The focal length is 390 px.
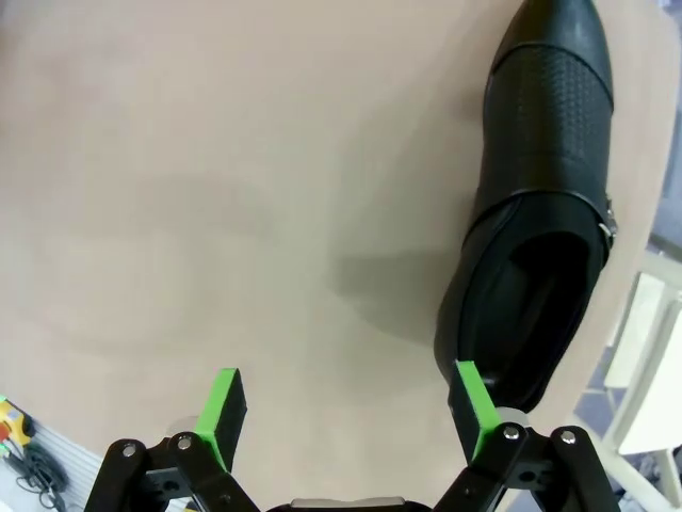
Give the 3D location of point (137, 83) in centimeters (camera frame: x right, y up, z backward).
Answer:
(-15.4, 13.7, -24.3)

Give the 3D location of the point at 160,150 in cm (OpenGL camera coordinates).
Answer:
(-13.4, 8.4, -25.7)

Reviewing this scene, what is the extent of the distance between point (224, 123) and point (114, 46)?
0.127 meters

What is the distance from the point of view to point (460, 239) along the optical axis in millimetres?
249

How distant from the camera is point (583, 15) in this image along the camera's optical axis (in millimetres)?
165

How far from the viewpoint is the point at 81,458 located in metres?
0.608

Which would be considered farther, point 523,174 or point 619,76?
point 619,76

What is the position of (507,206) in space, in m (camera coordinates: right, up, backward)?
(0.075, 0.026, -0.162)

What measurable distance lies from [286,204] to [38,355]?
36.1 cm

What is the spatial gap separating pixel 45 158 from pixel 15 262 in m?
0.132

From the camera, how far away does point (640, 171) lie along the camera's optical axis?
0.215 meters

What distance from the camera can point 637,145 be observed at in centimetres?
21.0

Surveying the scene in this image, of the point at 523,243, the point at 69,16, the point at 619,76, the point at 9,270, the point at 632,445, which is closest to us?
the point at 523,243

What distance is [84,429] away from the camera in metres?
0.368

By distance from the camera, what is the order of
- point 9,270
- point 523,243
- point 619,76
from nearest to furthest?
point 523,243 → point 619,76 → point 9,270

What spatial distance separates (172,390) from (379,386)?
0.190m

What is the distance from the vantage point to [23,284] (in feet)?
1.043

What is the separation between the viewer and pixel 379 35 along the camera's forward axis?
0.216 meters

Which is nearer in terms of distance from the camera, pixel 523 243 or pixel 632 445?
pixel 523 243

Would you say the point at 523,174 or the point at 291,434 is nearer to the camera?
the point at 523,174

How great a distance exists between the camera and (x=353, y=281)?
0.878 feet

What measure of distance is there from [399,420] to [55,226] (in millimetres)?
353

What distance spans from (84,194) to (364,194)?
237 mm
